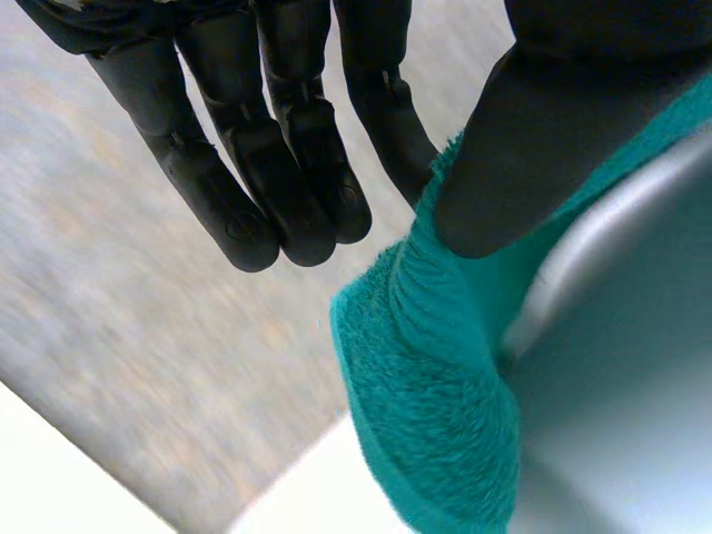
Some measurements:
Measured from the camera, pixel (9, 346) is 50 cm away.
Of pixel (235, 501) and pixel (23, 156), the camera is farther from pixel (235, 501).
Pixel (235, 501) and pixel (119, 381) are 21 cm apart.
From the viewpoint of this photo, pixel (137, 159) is 50 cm away.
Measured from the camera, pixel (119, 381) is 52 cm away.
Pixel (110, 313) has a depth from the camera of 51 cm.
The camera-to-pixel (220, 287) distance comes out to 53 cm.
